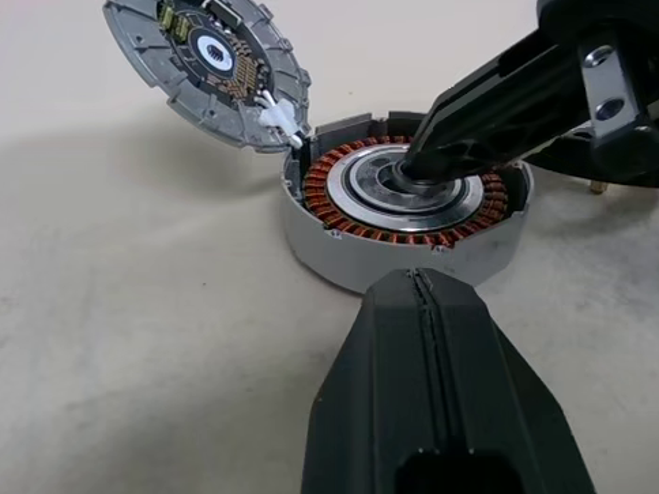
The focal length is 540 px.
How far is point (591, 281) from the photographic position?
186mm

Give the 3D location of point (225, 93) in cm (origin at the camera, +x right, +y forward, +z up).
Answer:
(-3.7, 19.4, 5.5)

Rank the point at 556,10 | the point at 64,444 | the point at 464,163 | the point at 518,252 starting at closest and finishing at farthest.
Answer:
the point at 556,10 → the point at 64,444 → the point at 464,163 → the point at 518,252

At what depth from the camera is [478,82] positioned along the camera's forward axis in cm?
15.8

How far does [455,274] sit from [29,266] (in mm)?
149

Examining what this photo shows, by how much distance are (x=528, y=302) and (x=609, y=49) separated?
0.091m

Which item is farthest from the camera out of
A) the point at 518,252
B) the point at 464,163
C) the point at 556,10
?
the point at 518,252

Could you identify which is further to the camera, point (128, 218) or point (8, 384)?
point (128, 218)

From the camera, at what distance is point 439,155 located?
0.169m

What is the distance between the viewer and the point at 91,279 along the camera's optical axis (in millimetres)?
191

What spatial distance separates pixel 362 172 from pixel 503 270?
2.48 inches

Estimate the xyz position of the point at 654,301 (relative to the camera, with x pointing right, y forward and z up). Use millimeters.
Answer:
(113, 178, -19)

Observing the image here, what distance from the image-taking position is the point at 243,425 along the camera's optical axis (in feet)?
0.482

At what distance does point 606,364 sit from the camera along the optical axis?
15.9 centimetres

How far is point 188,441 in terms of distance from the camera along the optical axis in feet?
0.472

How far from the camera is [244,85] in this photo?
0.206m

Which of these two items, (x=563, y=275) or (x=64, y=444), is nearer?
(x=64, y=444)

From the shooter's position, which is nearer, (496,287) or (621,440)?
(621,440)

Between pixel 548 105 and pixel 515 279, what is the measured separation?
0.226ft

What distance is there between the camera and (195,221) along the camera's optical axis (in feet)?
0.709

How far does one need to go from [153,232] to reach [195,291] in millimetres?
39

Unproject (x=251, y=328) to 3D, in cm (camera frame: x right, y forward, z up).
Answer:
(-2.5, 17.3, -2.6)

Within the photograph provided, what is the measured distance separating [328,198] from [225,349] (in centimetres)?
6.3
